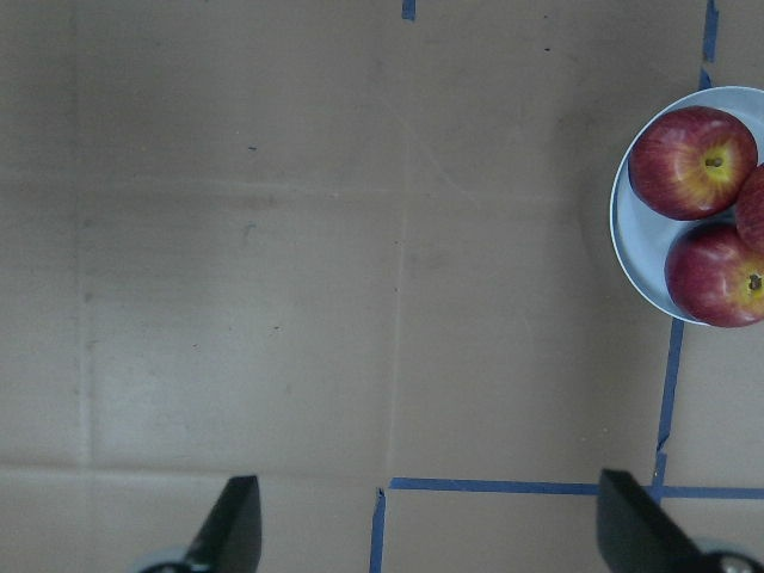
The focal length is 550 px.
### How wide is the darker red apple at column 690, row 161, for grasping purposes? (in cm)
7.4 cm, roughly.

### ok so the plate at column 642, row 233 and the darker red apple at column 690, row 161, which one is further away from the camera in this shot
The plate, by depth.

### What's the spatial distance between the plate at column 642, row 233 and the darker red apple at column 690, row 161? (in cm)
Close to 8.2 cm.

